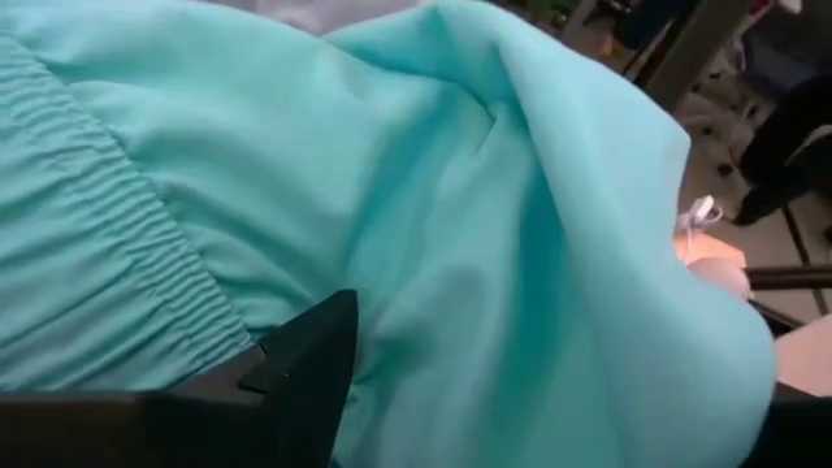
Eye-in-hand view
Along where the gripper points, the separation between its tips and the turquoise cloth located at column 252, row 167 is 2.9 cm.
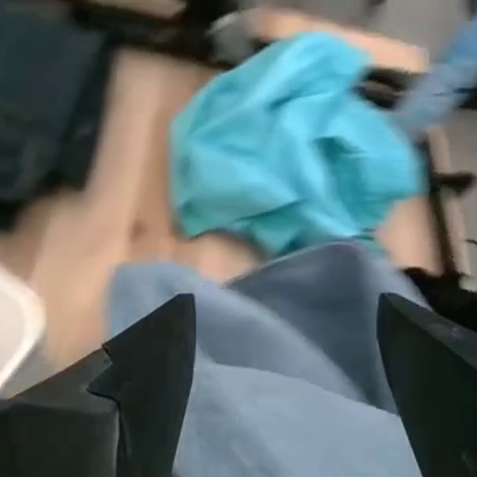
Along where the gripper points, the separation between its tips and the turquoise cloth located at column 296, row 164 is 40.3 cm.
